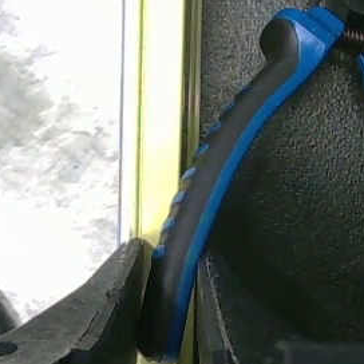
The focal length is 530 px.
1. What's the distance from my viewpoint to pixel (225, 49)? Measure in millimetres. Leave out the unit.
205
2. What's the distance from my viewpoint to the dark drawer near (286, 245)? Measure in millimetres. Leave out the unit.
198
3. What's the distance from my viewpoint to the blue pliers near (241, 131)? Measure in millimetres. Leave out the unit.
135
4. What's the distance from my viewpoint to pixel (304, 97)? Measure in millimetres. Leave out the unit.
193
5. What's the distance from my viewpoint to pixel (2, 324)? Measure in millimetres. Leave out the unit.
223
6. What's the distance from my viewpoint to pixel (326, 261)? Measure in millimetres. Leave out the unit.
197
